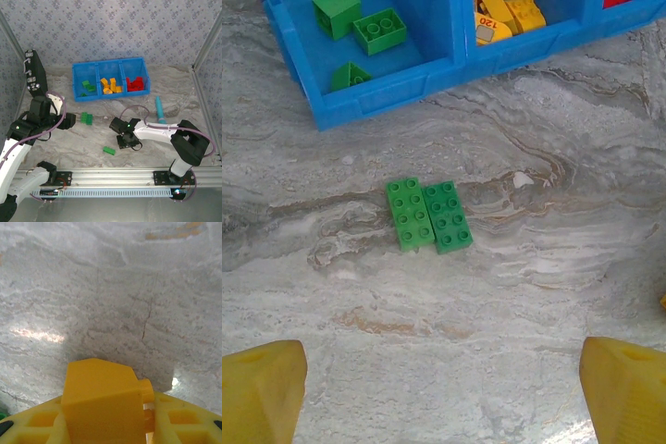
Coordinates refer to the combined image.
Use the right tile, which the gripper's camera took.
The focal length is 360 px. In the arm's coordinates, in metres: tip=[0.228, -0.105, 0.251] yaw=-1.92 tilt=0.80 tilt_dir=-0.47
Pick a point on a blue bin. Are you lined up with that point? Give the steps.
Blue bin: pixel (386, 88)
Spot straight below the gripper: (408, 355)
Error right in the picture ≈ -0.030 m
Error up in the picture ≈ 0.229 m
Picture right, in the arm's axes = (cos(yaw), sin(yaw)) = (cos(-1.92), sin(-1.92)) = (-0.342, -0.940)
Picture up, in the arm's axes = (-sin(yaw), cos(yaw)) = (0.940, -0.342)
Move = error right * picture right + error up * picture up = -0.030 * (-0.342, -0.940) + 0.229 * (0.940, -0.342) = (0.226, -0.050) m
Goal = tip + move = (0.228, -0.105) + (0.226, -0.050) = (0.454, -0.155) m
Distance to move = sqrt(0.226^2 + (-0.050)^2) = 0.231 m
Lined up (within 0.02 m)? 0.231 >= 0.02, so no
